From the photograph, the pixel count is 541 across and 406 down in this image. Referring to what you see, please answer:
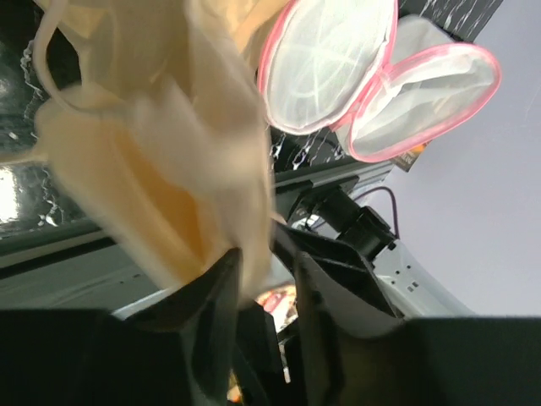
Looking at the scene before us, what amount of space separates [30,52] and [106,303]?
274 millimetres

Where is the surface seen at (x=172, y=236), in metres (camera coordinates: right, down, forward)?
(-0.047, 0.014, 0.155)

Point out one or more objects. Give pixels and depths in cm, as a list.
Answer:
- bra (152,168): 15.6 cm

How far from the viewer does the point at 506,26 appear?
2.020ft

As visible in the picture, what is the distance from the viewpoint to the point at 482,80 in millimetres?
400

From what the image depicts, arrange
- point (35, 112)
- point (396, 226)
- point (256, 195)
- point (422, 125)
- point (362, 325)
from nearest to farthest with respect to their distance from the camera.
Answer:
point (362, 325), point (256, 195), point (35, 112), point (422, 125), point (396, 226)

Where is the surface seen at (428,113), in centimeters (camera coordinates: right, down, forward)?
(20.4, -12.0, 42.6)

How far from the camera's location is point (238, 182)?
0.500ft

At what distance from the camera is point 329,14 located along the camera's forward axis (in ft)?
0.94

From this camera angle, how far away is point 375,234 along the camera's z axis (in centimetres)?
52.5

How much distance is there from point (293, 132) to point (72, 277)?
250 millimetres

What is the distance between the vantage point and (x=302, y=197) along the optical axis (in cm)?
53.0

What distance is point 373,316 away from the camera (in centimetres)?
7.1

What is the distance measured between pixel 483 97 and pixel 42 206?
1.570ft

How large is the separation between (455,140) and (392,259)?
0.38 meters

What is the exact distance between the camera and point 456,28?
19.78 inches

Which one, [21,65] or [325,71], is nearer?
[21,65]

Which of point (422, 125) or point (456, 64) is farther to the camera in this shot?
point (422, 125)
